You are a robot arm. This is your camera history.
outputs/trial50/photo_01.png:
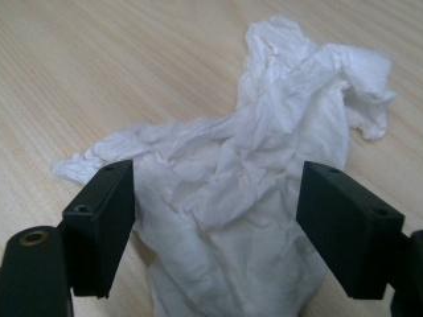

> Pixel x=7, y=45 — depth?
135 mm
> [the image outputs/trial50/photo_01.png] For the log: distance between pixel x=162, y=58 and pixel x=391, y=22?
109 mm
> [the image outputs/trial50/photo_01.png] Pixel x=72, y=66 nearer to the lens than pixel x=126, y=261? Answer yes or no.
no
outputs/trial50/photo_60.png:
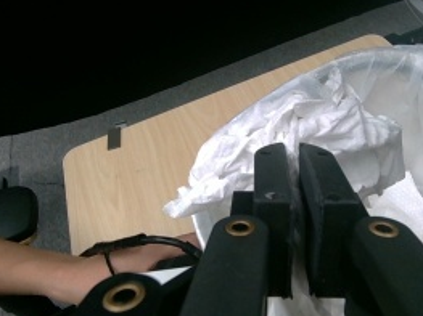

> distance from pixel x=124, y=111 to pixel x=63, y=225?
484 mm
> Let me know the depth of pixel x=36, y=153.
1594 mm
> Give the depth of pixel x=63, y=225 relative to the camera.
1342 mm
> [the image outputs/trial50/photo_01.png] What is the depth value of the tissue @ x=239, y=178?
110 mm
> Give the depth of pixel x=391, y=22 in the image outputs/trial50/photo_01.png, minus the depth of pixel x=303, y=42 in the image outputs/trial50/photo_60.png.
-1261 mm
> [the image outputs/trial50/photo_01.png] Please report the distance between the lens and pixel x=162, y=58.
133 mm
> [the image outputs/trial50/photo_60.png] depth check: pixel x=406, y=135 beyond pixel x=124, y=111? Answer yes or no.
no
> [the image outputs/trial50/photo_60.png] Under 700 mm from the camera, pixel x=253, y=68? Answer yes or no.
no
